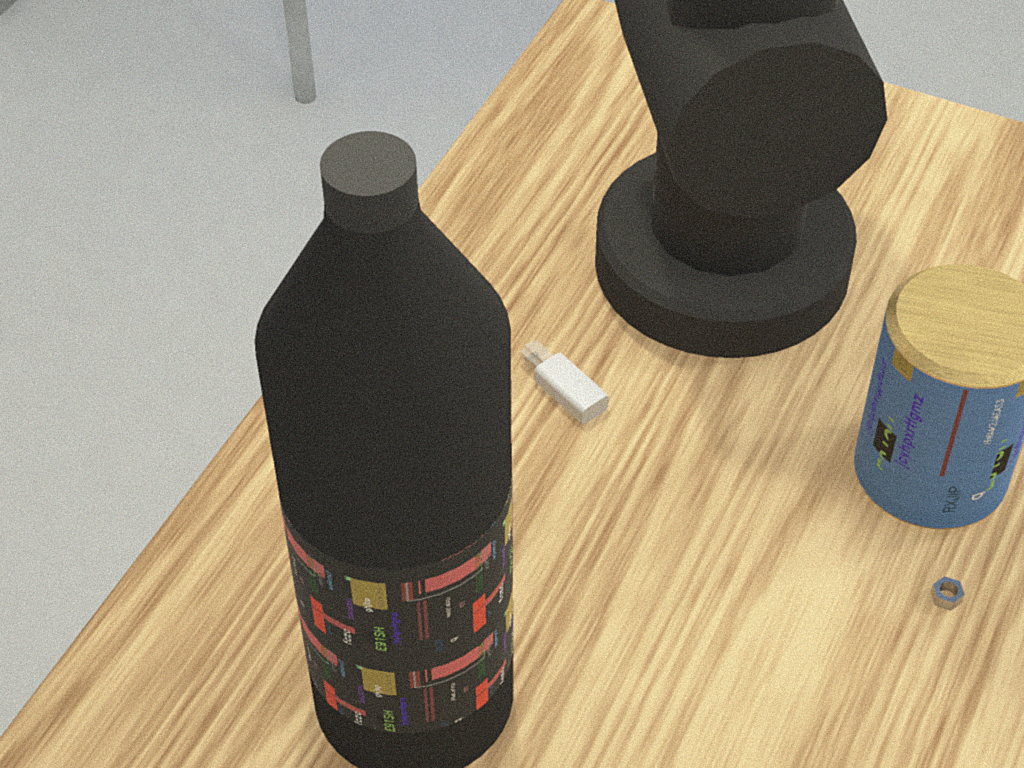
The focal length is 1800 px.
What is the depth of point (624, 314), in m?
0.93
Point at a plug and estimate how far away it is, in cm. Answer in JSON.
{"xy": [565, 382], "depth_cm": 89.5}
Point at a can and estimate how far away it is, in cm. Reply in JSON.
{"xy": [945, 398], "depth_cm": 77.7}
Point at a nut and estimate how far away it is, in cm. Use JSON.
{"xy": [950, 587], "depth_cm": 82.4}
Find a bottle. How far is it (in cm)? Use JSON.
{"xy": [394, 469], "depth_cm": 60.3}
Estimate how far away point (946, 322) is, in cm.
78.6
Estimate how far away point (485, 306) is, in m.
0.60
